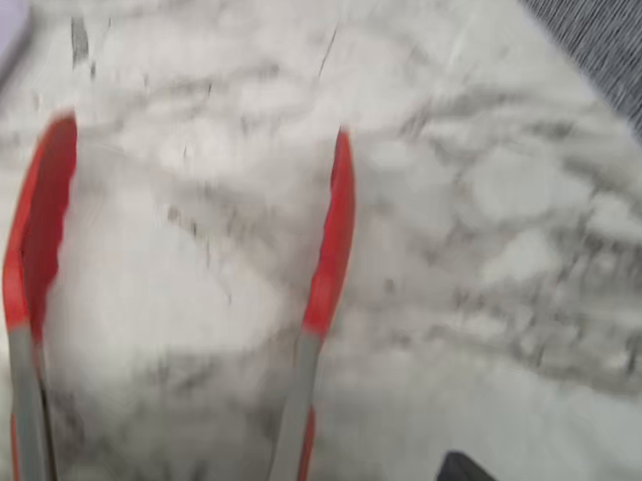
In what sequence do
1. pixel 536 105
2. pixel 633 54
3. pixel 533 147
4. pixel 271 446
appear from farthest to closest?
pixel 633 54 → pixel 536 105 → pixel 533 147 → pixel 271 446

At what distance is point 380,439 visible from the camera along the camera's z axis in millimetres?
170

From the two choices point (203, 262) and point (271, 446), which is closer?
point (271, 446)

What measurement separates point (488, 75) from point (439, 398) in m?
0.190

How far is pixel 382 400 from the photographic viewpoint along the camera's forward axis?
17.7 centimetres

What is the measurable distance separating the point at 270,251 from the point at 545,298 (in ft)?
0.352

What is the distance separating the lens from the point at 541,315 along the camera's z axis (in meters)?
0.213

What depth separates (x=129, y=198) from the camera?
0.650ft

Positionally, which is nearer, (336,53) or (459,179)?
(459,179)

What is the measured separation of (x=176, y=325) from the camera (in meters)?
0.172

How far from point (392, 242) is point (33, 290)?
5.63 inches

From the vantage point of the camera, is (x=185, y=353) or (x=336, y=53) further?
(x=336, y=53)

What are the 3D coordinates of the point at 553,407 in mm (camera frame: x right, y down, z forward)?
(73, 51, 192)

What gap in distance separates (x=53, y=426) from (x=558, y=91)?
297mm

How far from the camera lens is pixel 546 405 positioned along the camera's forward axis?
19.2cm

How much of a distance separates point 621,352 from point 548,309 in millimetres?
25

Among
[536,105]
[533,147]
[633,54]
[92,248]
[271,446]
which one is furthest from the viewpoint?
[633,54]

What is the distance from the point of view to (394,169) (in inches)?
9.56

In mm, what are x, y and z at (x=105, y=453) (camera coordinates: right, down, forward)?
(-67, 62, 143)

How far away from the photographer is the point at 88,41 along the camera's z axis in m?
0.253

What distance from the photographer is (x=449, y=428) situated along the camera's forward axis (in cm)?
17.8

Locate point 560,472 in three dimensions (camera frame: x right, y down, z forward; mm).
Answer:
(70, 66, 180)

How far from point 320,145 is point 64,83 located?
0.449 ft
